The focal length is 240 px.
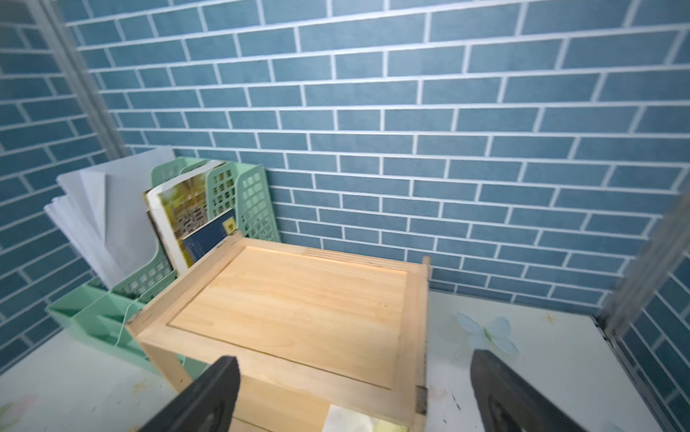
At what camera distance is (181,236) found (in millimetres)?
466

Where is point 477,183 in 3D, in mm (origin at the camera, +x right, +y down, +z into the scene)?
(244, -70, 460)

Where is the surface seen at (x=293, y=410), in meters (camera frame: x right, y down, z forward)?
(-0.086, 0.271, 0.376)

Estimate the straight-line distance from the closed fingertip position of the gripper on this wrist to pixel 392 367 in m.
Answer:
0.151

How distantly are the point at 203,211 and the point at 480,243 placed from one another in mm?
588

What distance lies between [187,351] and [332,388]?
0.154m

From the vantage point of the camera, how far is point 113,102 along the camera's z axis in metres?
0.597

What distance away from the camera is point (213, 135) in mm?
566

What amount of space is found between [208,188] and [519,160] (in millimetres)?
600

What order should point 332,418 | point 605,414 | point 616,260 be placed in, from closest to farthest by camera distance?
point 332,418 < point 605,414 < point 616,260

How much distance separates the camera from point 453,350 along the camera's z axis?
46.5 cm

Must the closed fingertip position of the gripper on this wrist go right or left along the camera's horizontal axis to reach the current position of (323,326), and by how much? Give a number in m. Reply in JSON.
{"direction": "left", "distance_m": 0.027}

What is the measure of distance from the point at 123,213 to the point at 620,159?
92.5cm

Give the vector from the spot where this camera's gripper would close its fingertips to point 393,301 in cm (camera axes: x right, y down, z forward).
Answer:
(5.2, 3.5, 19.0)

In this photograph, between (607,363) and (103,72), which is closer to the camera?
(607,363)

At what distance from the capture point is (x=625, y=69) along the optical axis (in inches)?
13.26

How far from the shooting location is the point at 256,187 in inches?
20.97

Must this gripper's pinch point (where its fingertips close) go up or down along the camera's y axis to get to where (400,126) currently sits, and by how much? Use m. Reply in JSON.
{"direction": "up", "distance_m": 0.217}

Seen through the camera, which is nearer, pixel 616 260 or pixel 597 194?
pixel 597 194

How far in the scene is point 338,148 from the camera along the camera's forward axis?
1.634ft

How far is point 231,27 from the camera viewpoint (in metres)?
0.441

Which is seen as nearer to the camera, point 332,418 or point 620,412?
point 332,418

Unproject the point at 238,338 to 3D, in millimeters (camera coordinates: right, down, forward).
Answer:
(-116, 113, 254)

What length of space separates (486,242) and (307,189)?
0.406m

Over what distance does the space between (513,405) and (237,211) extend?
1.670 feet

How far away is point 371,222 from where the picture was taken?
0.565 m

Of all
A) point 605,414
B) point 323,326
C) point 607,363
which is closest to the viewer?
point 323,326
